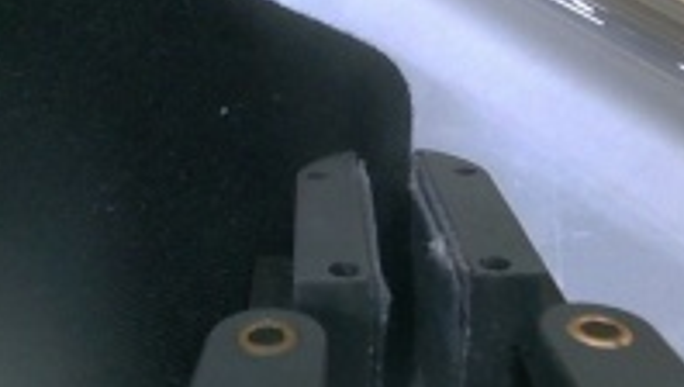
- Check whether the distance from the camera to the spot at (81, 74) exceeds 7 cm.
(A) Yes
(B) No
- A
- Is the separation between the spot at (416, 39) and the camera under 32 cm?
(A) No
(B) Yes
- B
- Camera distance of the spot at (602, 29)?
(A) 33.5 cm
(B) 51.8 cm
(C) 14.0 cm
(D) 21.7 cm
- C
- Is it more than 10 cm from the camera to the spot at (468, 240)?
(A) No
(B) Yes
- A
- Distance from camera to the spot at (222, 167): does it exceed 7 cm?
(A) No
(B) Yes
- B
